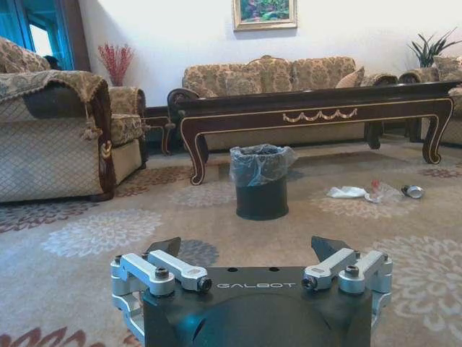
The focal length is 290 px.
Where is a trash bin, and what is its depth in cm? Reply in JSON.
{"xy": [258, 168], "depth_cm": 108.6}
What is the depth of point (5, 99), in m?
1.250
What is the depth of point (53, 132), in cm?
144.2
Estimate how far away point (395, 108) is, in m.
1.732
